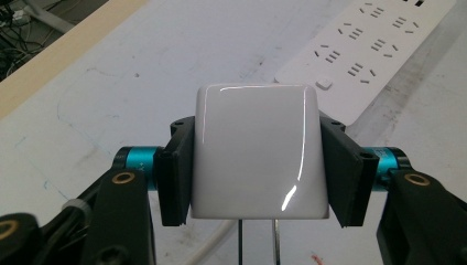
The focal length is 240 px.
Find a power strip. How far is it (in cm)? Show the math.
Position in the image: (353, 57)
Edge pixels: (337, 17), (398, 68)
Size in pixels = sqrt((398 - 337)^2 + (68 - 17)^2) = 80 px
Actual size ≈ 8.5 cm
Depth = focal length * actual size / size in pixels = 240 * 8.5 / 80 = 25.5 cm
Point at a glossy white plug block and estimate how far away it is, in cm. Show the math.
Position in the image: (260, 179)
Edge pixels: (195, 151), (322, 151)
Size in pixels = 322 - 195 = 127 px
Actual size ≈ 4.8 cm
Depth = focal length * actual size / size in pixels = 240 * 4.8 / 127 = 9.1 cm
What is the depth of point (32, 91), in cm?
31.0
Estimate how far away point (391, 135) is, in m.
0.227
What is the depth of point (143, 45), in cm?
31.1
